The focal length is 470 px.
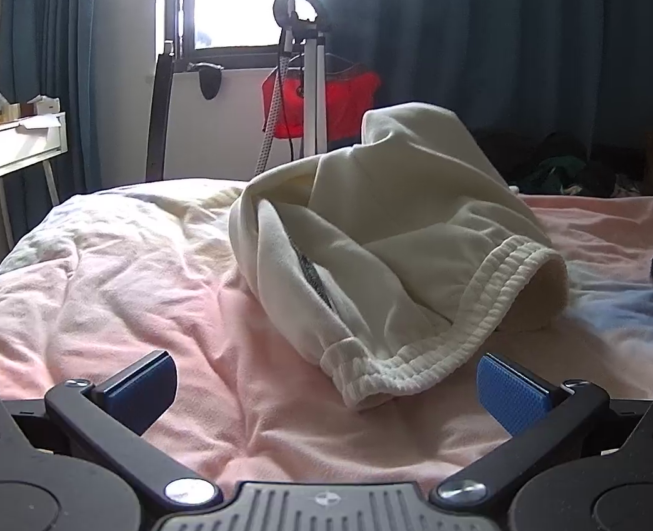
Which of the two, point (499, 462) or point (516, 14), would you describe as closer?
point (499, 462)

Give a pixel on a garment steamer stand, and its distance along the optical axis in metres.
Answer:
[311, 71], 1.140 metres

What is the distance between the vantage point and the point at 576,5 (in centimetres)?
143.2

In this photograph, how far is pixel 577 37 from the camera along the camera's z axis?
147.9 cm

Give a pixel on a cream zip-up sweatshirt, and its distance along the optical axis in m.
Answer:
(387, 246), 0.381 m

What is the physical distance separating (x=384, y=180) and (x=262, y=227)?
0.127m

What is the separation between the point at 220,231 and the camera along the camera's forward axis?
54.2 cm

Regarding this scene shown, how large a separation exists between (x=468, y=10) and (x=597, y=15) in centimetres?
55.9

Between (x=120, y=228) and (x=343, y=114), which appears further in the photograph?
(x=343, y=114)

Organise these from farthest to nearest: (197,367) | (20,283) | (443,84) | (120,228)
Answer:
(443,84)
(120,228)
(20,283)
(197,367)

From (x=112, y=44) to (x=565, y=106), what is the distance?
1862 millimetres

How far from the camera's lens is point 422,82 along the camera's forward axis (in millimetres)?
1606

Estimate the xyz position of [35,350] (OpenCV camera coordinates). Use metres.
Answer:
(-0.223, 0.067, 0.303)

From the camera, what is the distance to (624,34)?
1463 millimetres

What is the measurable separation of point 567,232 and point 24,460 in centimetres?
63.5

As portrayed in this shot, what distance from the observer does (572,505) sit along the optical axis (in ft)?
0.176

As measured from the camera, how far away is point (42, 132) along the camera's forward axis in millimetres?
1438

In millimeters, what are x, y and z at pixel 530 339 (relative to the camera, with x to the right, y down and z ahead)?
(169, 63, 360)

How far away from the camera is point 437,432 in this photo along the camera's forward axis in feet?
0.864
